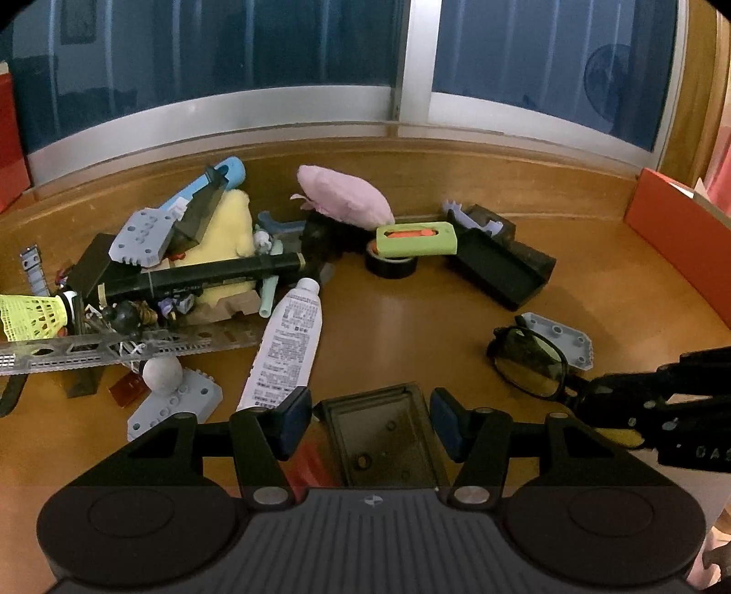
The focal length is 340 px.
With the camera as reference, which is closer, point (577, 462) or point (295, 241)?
point (577, 462)

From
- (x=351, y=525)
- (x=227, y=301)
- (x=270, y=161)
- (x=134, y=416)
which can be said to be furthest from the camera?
(x=270, y=161)

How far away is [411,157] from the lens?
1.097 feet

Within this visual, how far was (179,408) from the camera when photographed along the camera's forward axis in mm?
174

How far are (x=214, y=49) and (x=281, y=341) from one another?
374 mm

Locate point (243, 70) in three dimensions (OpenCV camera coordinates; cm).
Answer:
(-16.4, -30.2, 32.5)

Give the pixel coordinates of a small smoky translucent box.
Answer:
[384,441]

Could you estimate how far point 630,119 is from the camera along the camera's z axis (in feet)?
1.630

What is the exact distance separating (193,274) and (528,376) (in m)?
0.230

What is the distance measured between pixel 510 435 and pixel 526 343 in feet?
0.449

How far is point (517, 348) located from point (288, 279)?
6.74 inches

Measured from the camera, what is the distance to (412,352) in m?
0.237

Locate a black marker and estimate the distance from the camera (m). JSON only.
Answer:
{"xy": [200, 278], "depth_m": 0.203}

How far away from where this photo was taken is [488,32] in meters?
0.344

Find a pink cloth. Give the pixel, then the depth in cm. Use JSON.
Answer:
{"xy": [344, 196], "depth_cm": 26.9}

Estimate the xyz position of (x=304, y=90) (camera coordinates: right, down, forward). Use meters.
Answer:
(-0.090, -0.284, 0.366)

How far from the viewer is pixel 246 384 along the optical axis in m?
0.197

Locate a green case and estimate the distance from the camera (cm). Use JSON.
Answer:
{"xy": [415, 237], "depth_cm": 29.1}

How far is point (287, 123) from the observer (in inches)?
15.34

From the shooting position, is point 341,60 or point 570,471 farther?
point 341,60

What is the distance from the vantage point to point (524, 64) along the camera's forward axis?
15.27 inches

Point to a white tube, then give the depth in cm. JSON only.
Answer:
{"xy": [285, 347], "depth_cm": 21.9}

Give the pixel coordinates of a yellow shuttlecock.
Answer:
(32,315)
